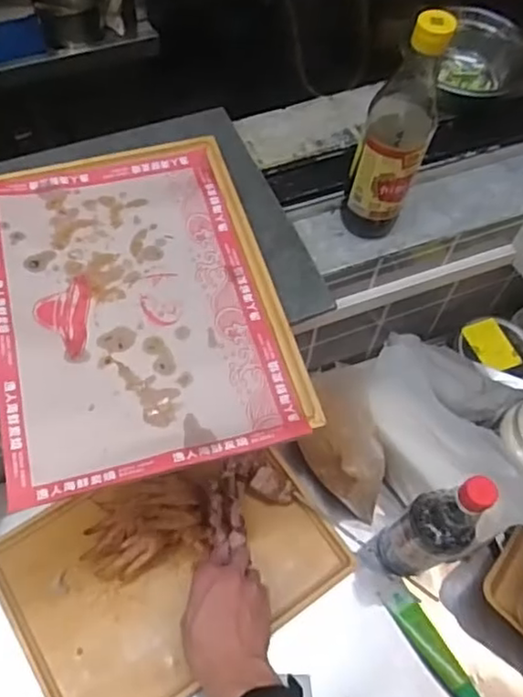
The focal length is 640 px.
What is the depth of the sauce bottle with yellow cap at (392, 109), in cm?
62.0
